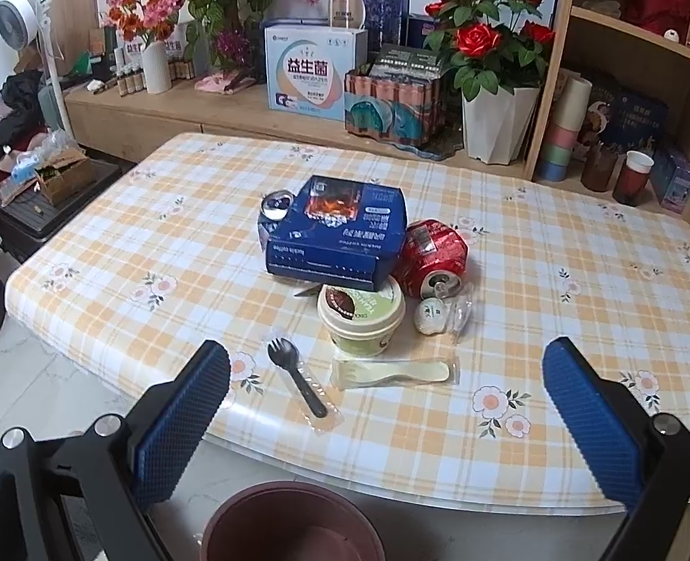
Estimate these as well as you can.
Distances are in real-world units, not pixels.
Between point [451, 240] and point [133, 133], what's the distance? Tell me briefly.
Around 50.1 inches, point to point.
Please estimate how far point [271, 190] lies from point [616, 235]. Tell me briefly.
Just about 24.2 inches.
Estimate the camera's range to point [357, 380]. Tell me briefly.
Roughly 15.6 inches.
